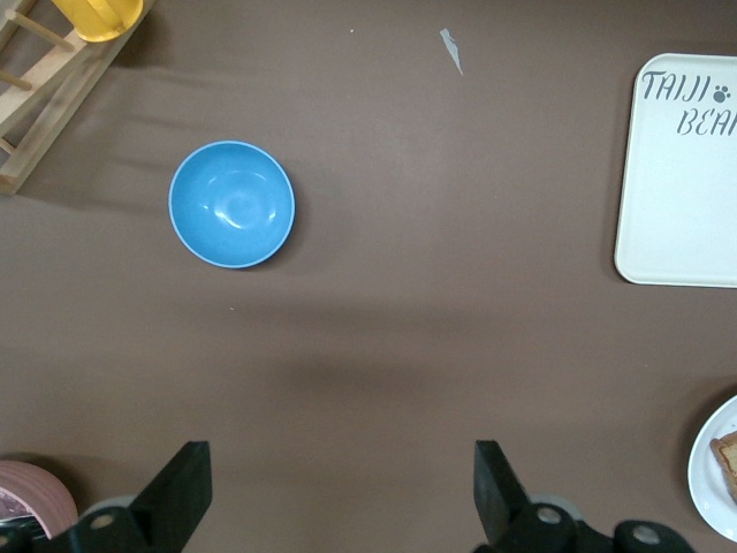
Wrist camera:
Pixel (430, 220) has a depth from the camera of 0.530 m.
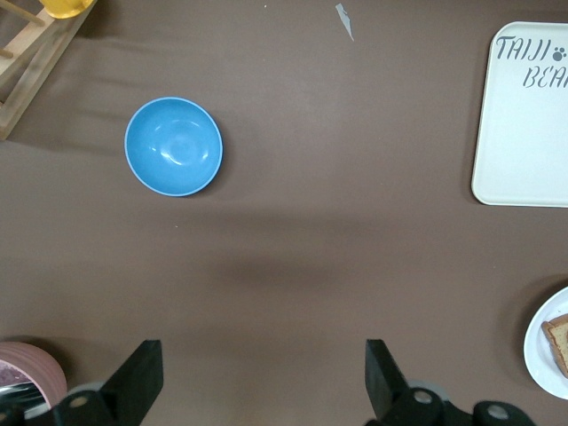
Pixel (321, 413) has a depth from the camera of 0.612 m.
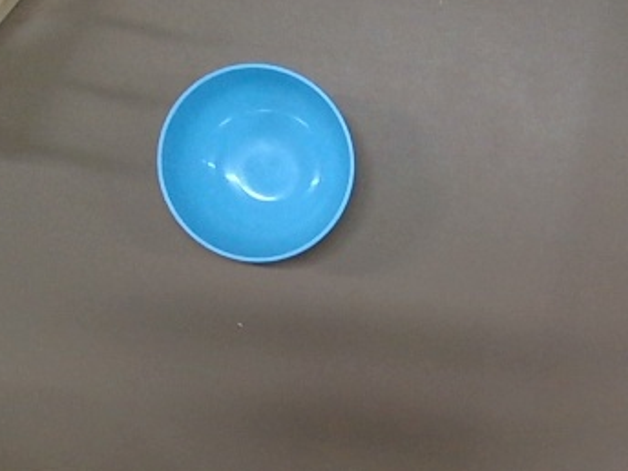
Pixel (103, 470) has a depth from the camera of 0.579 m.
